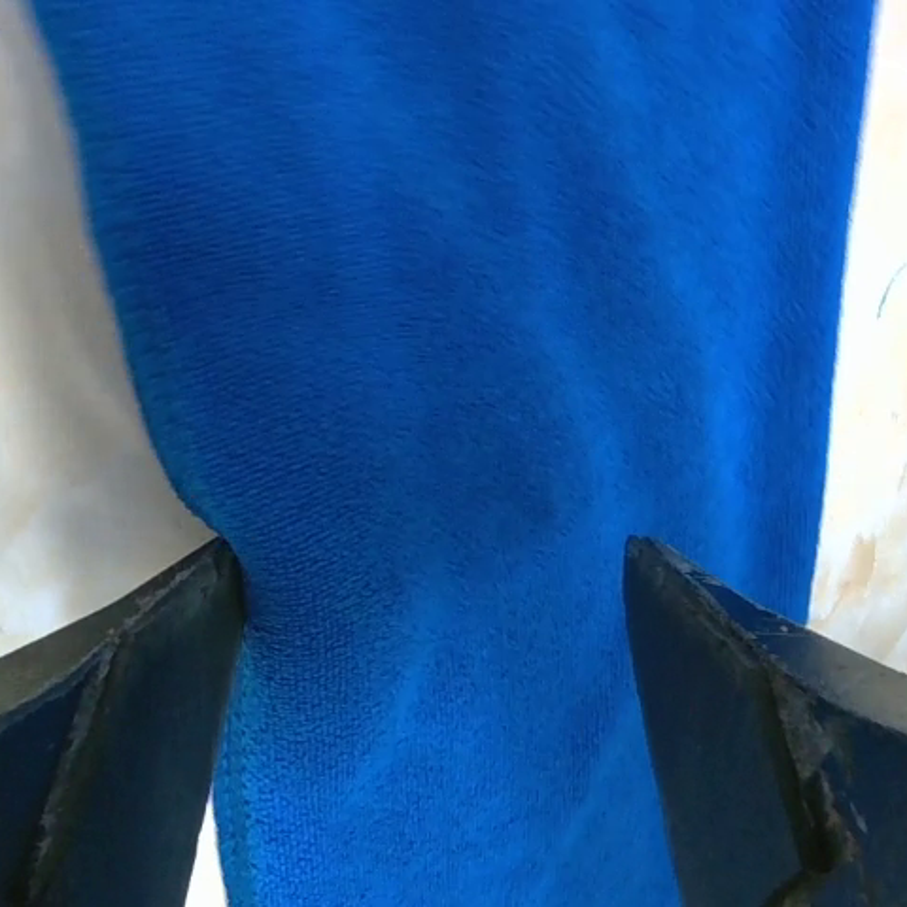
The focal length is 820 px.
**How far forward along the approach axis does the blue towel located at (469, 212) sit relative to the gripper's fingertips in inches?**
1.7 inches

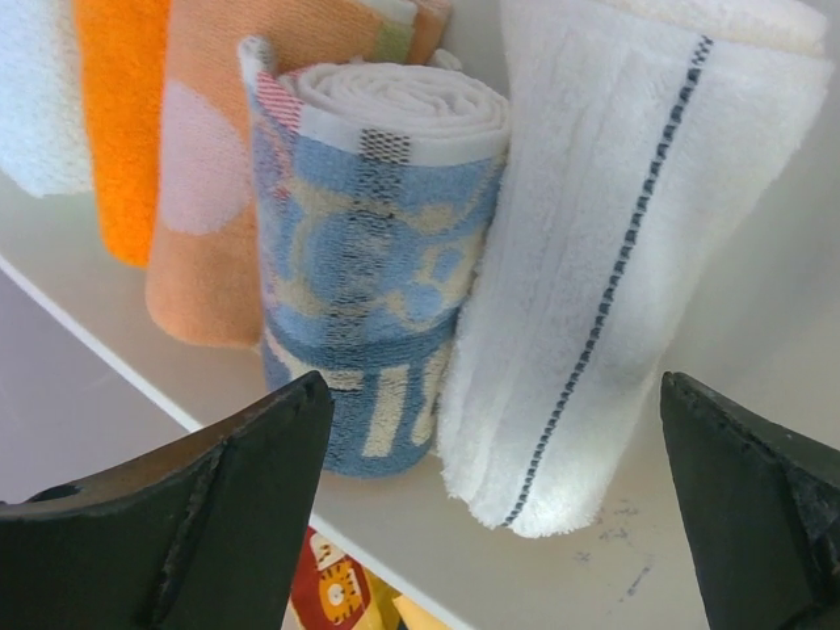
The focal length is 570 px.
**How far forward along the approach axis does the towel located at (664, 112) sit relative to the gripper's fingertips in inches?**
0.9 inches

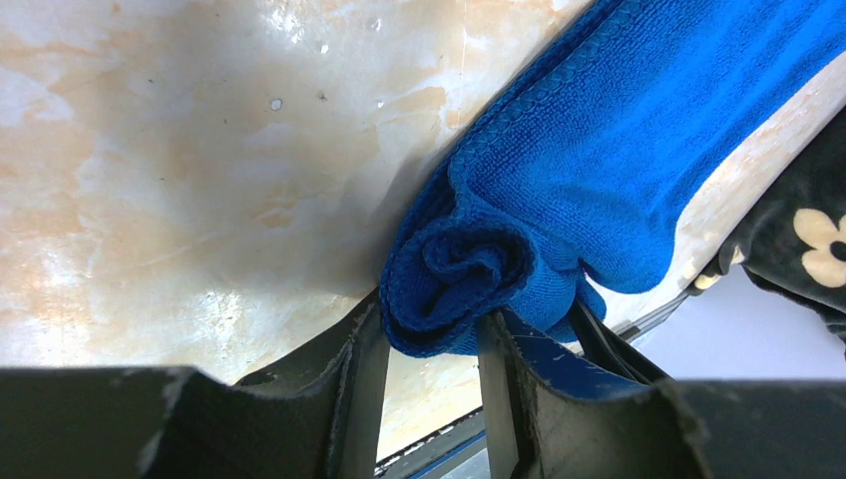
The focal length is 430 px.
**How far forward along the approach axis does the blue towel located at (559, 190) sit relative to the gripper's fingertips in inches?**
1.2 inches

